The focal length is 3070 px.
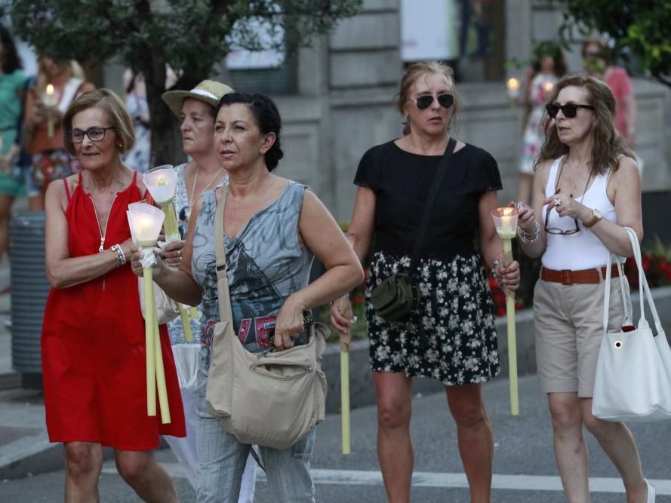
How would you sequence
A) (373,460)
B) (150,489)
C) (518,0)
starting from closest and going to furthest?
(150,489), (373,460), (518,0)

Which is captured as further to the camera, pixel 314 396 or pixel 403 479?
pixel 403 479

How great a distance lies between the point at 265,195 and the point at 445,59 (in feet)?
98.5

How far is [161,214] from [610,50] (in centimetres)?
1760

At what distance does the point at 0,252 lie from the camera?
2457cm

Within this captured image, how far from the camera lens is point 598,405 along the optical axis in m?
11.4

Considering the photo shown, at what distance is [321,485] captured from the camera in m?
14.5

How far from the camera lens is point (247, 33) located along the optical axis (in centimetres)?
1736

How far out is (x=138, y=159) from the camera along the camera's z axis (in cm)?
2295

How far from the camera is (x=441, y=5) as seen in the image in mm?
39069

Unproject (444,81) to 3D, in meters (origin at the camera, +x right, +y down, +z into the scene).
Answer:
(0.42, -0.66, 11.92)

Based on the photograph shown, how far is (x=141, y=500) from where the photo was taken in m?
13.9

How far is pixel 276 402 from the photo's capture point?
9390mm

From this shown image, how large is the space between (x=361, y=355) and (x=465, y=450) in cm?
591

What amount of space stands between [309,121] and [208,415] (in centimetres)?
2467

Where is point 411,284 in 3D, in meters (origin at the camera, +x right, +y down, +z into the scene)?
(0.29, 0.13, 11.70)

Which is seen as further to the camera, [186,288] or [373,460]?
[373,460]

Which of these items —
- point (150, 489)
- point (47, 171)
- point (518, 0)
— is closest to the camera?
point (150, 489)

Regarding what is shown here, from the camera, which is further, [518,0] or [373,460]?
[518,0]

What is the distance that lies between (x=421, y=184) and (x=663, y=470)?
330cm

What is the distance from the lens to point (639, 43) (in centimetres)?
2523

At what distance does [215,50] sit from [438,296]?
210 inches

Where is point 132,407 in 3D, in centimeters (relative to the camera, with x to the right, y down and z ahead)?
(-73, 56, 1102)
